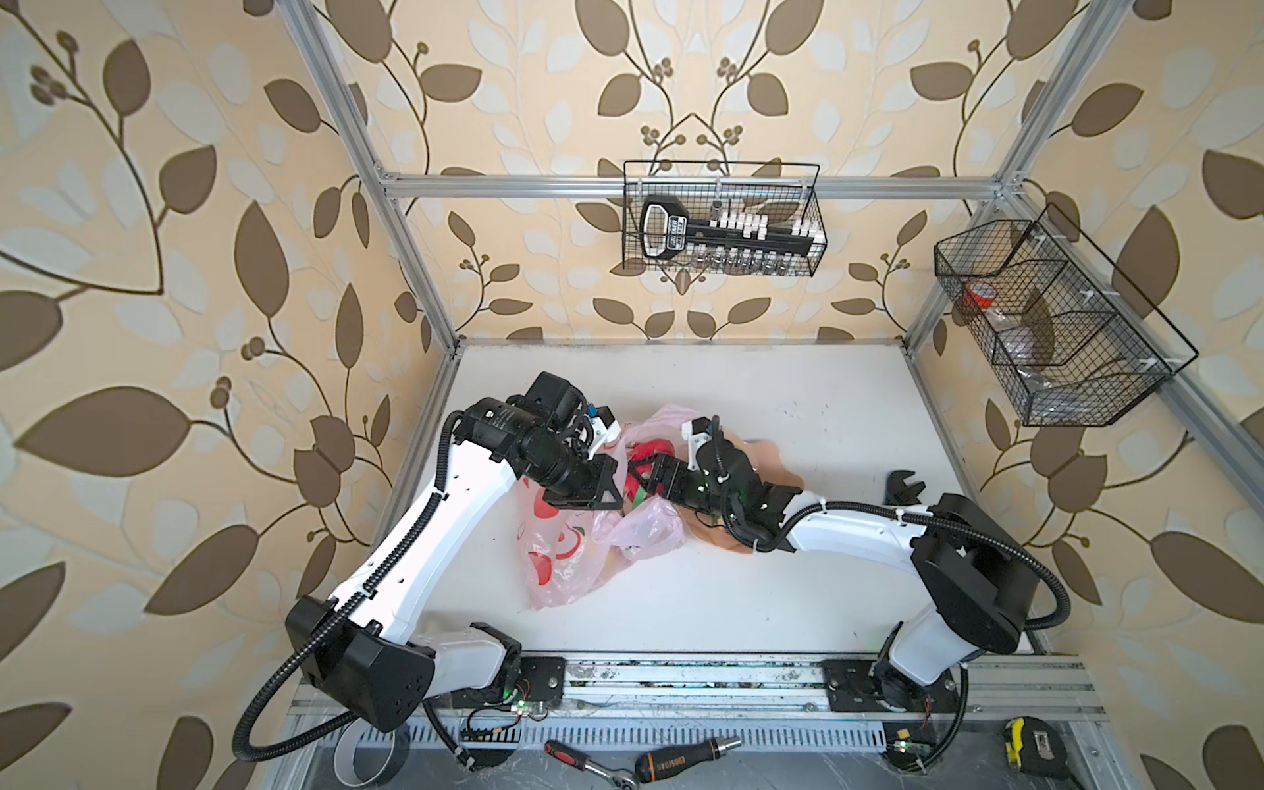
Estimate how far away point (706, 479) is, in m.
0.67
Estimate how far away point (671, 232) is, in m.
0.86
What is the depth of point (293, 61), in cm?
75.9
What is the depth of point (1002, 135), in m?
0.87
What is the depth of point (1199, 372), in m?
0.61
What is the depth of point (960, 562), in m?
0.45
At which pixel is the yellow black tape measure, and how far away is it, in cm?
(1032, 743), 68.1 cm
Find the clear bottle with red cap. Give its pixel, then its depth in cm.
(982, 297), 82.0 cm
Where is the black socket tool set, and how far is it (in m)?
(726, 241), 0.859 m
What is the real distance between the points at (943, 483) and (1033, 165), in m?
0.61
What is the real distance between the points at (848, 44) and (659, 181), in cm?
36.7
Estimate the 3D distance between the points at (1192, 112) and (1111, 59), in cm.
20.0
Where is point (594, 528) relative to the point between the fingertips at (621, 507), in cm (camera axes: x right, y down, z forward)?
-3.6, 2.2, -2.6
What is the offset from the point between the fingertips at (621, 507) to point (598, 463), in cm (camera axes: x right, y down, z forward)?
-2.7, -7.5, -7.0
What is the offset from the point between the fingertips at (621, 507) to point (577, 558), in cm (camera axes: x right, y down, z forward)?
-7.1, 8.9, 4.4
